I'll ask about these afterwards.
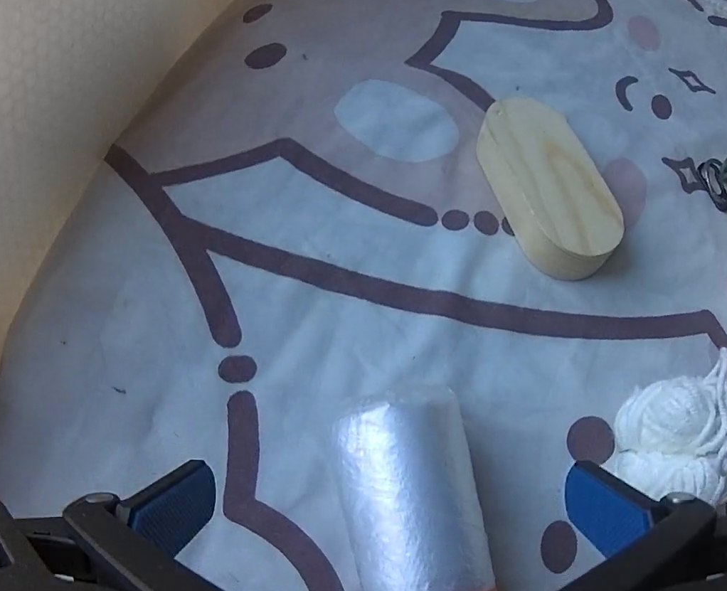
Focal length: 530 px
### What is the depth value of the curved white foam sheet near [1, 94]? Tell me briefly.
Looks like 19.1 cm.

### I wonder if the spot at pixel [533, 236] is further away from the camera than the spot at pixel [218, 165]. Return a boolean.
false

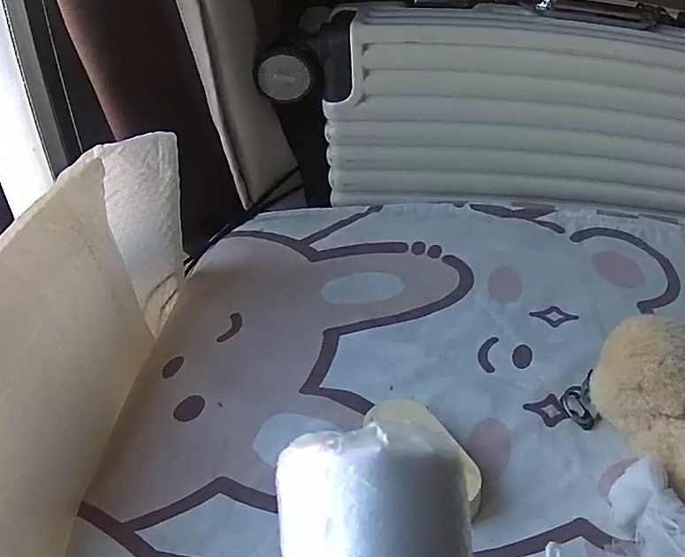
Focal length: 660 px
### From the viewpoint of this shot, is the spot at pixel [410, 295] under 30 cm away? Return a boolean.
false

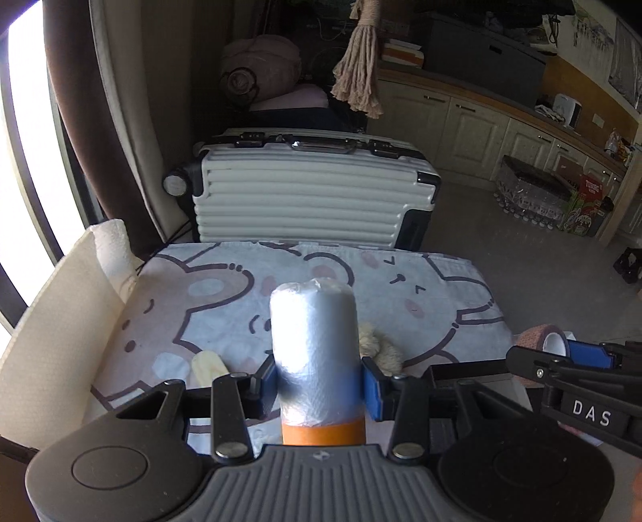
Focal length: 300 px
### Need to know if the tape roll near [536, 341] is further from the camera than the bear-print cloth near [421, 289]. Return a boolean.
false

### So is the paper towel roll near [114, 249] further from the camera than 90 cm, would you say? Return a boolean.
false

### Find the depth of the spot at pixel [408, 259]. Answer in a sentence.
It's roughly 60.5 cm from the lens.

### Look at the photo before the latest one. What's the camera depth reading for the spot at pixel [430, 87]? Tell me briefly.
About 57.1 cm.

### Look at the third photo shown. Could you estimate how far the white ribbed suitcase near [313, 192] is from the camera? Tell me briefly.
Maybe 53.7 cm.

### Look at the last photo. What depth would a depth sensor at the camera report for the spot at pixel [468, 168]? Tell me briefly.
Around 131.2 cm.

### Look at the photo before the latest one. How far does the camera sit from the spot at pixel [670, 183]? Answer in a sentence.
It's roughly 58.3 cm from the lens.

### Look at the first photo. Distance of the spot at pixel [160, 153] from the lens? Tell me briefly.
Somewhere near 26.1 cm.

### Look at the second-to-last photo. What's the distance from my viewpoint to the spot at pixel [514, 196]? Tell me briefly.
Roughly 62.3 cm from the viewpoint.

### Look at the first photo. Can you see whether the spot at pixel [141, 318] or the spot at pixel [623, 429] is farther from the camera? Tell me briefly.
The spot at pixel [141, 318].

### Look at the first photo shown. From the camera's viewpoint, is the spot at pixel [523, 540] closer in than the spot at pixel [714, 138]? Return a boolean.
true

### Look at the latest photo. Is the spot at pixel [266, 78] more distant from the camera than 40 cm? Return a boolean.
true

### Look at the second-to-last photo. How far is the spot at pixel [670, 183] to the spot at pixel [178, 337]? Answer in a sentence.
It comes to 47.0 cm.

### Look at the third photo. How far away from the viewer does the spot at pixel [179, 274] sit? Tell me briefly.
Roughly 53.5 cm from the viewpoint.

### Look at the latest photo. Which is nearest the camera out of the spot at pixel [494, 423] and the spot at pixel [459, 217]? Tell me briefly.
The spot at pixel [494, 423], it seems.

